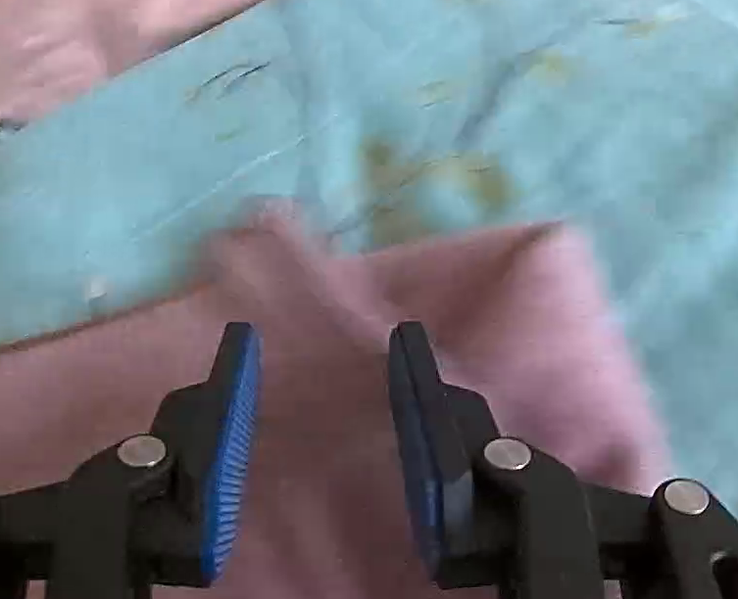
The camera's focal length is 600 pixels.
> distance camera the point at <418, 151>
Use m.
0.213
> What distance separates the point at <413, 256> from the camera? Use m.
0.185
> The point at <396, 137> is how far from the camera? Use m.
0.220
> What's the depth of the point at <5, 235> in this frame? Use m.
0.290
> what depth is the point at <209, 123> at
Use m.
0.265
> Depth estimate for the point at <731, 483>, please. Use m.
0.130
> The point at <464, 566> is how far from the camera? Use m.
0.075
